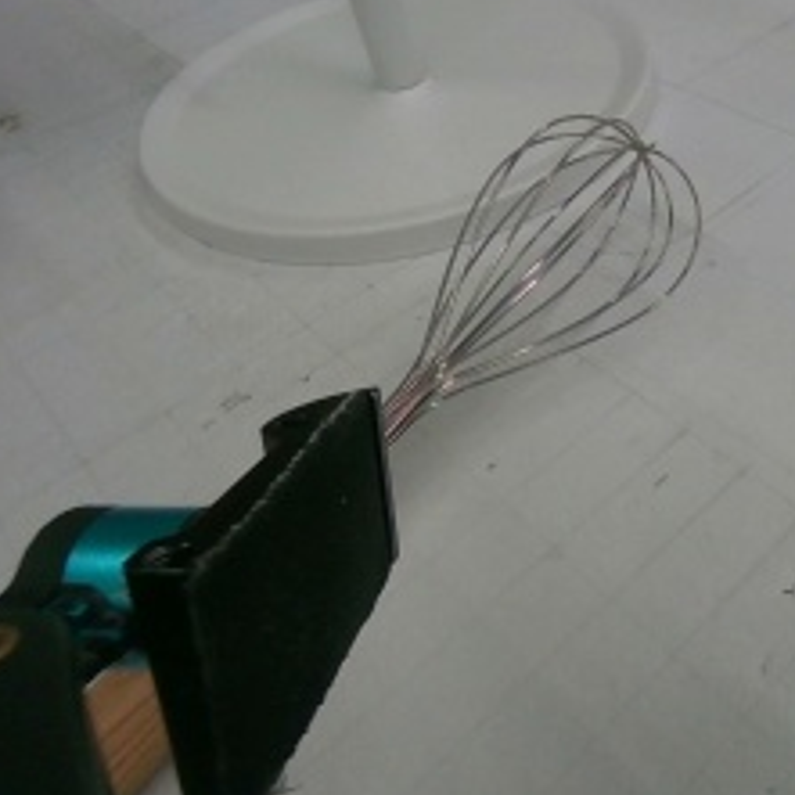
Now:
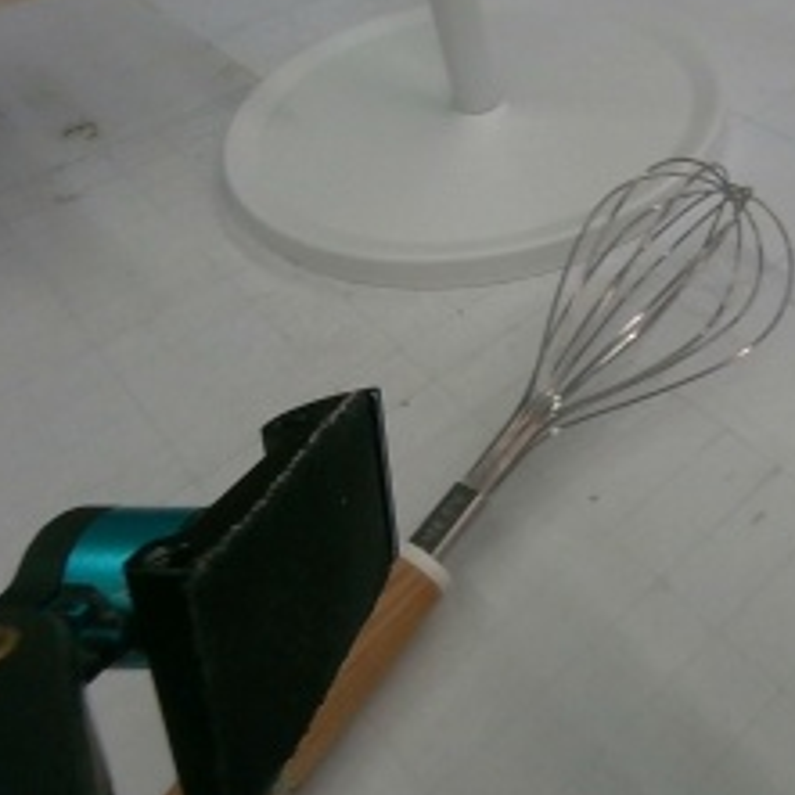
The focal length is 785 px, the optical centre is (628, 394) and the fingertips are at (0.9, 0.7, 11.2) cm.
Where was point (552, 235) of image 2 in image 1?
[465, 205]
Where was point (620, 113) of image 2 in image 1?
[541, 83]
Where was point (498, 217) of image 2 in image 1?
[408, 189]
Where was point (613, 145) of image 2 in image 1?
[535, 116]
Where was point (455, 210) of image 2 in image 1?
[367, 184]
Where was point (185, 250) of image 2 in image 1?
[97, 236]
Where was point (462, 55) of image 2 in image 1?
[381, 34]
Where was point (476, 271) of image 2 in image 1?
[384, 243]
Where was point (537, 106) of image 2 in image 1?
[461, 80]
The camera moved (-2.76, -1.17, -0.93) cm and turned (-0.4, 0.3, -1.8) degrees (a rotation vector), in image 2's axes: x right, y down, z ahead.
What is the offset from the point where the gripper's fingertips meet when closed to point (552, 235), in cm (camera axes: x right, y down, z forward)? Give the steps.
Match in image 1: (465, 205)
Lens distortion: small
Without the rotation = (465, 205) rotated by (0.4, -0.3, 1.8) degrees = (467, 194)
Parallax in x = 467 − 552 = -85 px
Pixels from centre = 467 − 628 = -161 px
Depth = (focal length × move right − pixels from centre × move ahead) ÷ parallax = (785 × (-2.76) − (-161) × (-0.93)) ÷ (-85) = (-2166.6 − 149.73) ÷ (-85) = -2316.33 ÷ (-85) = 27.3 cm
Right of the camera = (x − centre x) × depth ÷ focal length = (552 − 628) × 27.3 ÷ 785 = -2.6 cm
Down from the camera = (y − centre y) × depth ÷ focal length = (235 − 394) × 27.3 ÷ 785 = -5.5 cm
Offset = (right, down, depth) − fingertips = (-2.6, -5.5, 27.3) − (0.9, 0.7, 11.2) = (-3.5, -6.2, 16.1) cm
Would the fingertips close on that exact spot? no
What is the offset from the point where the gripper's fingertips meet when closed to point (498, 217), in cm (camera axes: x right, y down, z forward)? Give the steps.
Match in image 1: (408, 189)
Lens distortion: small
Without the rotation = (408, 189) rotated by (0.4, -0.3, 1.8) degrees = (410, 176)
Parallax in x = 410 − 498 = -88 px
Pixels from centre = 410 − 628 = -218 px
Depth = (focal length × move right − pixels from centre × move ahead) ÷ parallax = (785 × (-2.76) − (-218) × (-0.93)) ÷ (-88) = (-2166.6 − 202.74) ÷ (-88) = -2369.34 ÷ (-88) = 26.9 cm
Right of the camera = (x − centre x) × depth ÷ focal length = (498 − 628) × 26.9 ÷ 785 = -4.5 cm
Down from the camera = (y − centre y) × depth ÷ focal length = (217 − 394) × 26.9 ÷ 785 = -6.1 cm
Offset = (right, down, depth) − fingertips = (-4.5, -6.1, 26.9) − (0.9, 0.7, 11.2) = (-5.4, -6.8, 15.7) cm
Would the fingertips close on that exact spot? no
